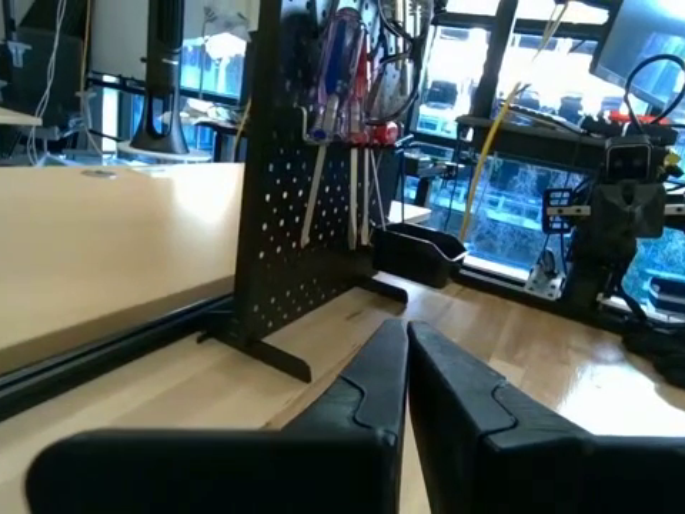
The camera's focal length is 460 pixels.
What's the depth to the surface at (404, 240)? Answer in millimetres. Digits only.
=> 568
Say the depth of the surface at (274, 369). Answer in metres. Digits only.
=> 0.439
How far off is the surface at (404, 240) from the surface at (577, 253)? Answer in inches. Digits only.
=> 11.8
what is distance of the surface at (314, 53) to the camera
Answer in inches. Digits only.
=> 15.1
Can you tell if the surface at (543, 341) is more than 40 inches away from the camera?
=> no
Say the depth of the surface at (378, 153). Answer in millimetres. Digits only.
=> 508
